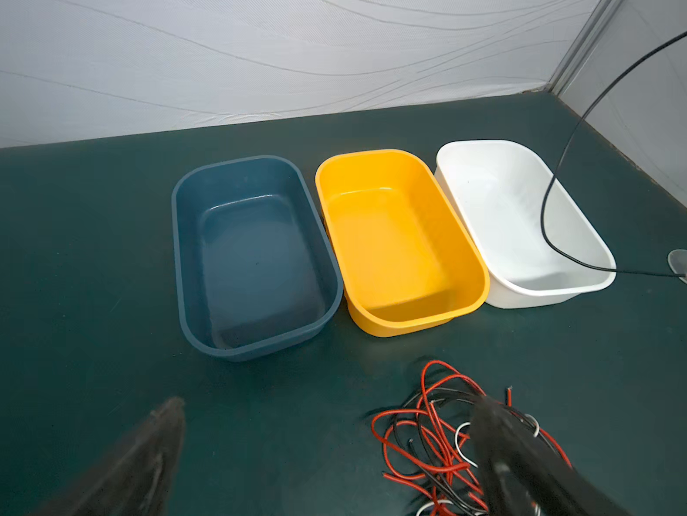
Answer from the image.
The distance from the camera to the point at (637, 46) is 574mm.
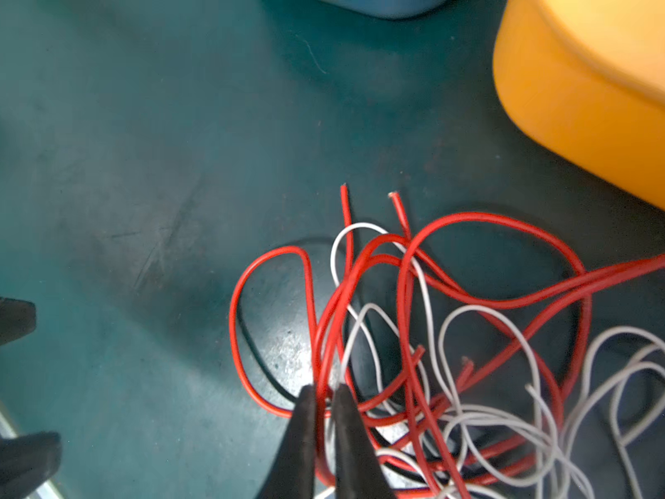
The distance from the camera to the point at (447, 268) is 131mm.
